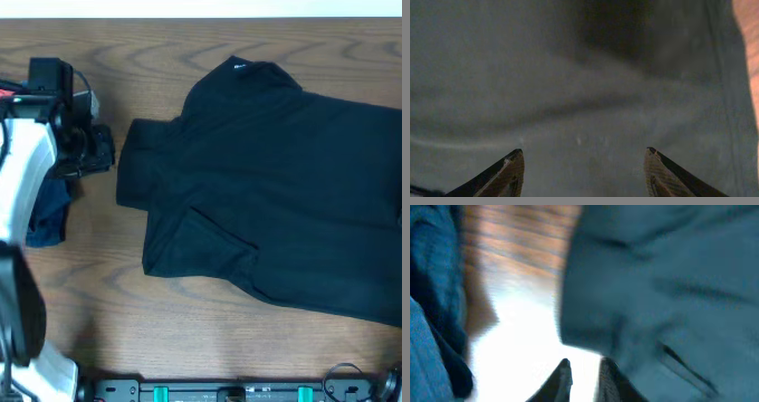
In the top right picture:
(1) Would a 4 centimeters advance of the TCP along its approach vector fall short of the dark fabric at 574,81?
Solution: Yes.
